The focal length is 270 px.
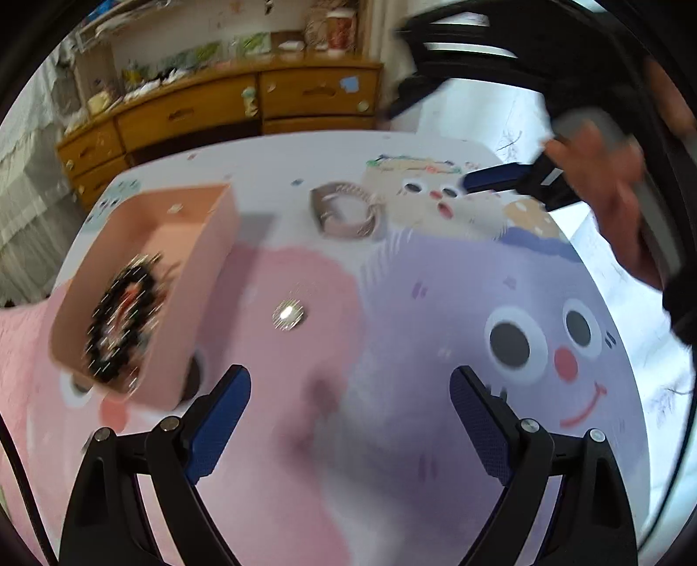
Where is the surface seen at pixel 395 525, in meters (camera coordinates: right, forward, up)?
(0.028, 0.107, -0.140)

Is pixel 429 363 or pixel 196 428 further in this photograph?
pixel 429 363

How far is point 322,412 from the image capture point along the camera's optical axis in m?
0.148

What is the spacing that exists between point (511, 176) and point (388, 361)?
0.152 m

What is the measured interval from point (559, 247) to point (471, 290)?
175mm

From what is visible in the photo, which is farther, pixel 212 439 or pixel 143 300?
pixel 143 300

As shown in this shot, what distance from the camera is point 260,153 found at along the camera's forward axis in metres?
0.319

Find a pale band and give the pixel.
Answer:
[349,214]

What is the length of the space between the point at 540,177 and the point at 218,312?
0.799 feet

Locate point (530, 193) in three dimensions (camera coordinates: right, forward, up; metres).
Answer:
(0.125, 0.148, 0.064)

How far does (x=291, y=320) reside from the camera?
18.2 cm

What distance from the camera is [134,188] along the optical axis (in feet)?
0.924

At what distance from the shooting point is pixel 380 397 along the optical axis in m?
0.155

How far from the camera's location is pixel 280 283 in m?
0.200

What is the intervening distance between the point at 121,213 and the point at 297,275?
194mm

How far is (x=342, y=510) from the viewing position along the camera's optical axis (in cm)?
11.3

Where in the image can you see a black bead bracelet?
(121, 319)

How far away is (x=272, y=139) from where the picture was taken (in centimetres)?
34.6

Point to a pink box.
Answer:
[191, 244]

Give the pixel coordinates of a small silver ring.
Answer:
(288, 314)

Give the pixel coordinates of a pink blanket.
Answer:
[20,371]

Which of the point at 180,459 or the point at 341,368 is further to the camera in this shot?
the point at 341,368
